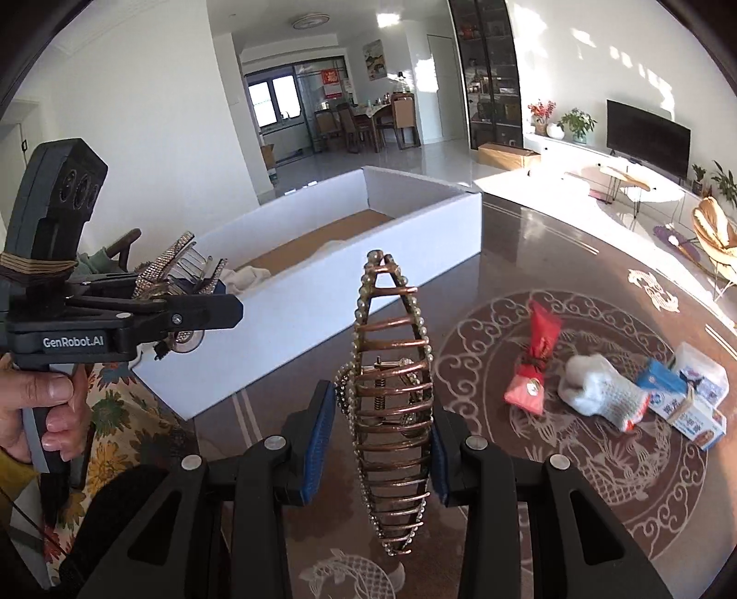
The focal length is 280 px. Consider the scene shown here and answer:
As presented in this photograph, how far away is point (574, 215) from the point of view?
1.570 metres

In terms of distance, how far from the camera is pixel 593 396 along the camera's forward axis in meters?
0.169

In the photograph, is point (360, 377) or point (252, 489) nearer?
point (252, 489)

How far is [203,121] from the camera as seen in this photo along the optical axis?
1.518m

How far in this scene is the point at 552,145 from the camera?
6.481 feet

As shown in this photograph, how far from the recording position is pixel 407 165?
2955 millimetres

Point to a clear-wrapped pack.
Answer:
(700,369)

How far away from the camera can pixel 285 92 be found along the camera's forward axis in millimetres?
3738

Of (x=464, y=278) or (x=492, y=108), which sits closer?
(x=464, y=278)

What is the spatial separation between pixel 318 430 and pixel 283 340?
0.211 meters

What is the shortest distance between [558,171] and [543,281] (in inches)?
107.64

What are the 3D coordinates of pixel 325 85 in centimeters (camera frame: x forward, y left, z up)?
(385.5, 85.9, 420.5)

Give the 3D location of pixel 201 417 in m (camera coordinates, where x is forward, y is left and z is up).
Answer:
(0.255, 0.187, -0.109)

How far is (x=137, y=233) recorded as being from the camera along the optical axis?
101.6cm

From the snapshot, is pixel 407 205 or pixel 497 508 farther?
pixel 407 205

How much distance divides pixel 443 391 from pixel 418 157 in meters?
3.671

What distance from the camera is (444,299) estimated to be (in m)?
0.327

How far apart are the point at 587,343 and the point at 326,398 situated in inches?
11.11
